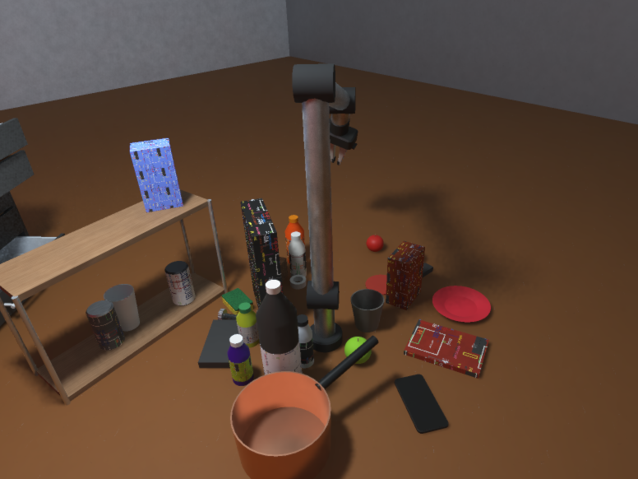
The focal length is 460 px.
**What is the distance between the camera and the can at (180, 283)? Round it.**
approximately 4 feet

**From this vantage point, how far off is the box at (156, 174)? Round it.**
approximately 4 feet

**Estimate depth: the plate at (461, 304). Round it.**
approximately 4 feet

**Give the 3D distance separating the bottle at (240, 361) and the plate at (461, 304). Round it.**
approximately 2 feet

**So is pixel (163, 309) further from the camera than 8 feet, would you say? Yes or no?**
no

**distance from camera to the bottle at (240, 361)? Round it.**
approximately 4 feet

